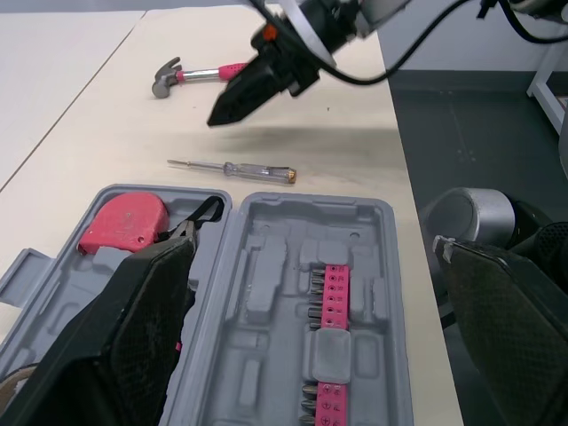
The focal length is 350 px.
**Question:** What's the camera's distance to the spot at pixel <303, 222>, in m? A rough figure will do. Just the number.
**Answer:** 0.28

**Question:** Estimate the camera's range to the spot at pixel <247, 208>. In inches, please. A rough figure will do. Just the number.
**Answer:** 11

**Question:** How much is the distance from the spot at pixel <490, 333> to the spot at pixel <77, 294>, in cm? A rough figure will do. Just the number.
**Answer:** 26

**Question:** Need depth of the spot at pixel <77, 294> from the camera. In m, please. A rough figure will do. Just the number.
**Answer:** 0.25

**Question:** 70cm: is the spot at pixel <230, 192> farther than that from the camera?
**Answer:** No.

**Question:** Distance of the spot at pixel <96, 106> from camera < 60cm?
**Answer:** Yes.

